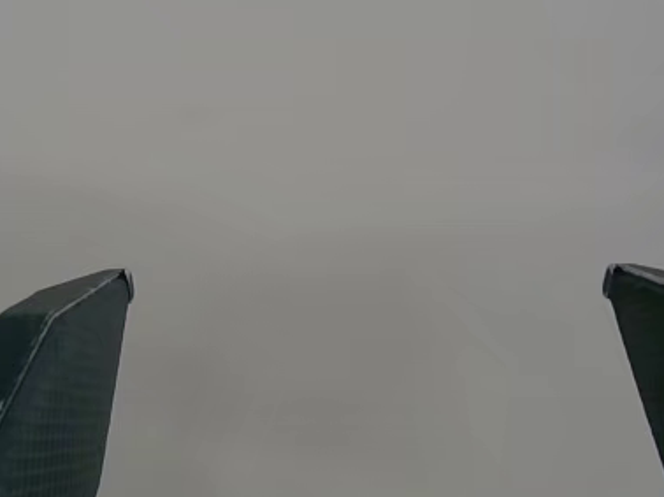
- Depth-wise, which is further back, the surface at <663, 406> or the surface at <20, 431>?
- the surface at <663, 406>
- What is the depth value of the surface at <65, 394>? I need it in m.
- 0.072 m
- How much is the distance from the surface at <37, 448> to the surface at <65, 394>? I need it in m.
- 0.008 m
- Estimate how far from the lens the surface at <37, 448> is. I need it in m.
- 0.065 m
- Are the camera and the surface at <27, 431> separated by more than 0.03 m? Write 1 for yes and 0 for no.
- 1
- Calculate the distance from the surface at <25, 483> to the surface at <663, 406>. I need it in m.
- 0.074 m
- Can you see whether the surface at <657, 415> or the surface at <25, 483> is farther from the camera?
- the surface at <657, 415>
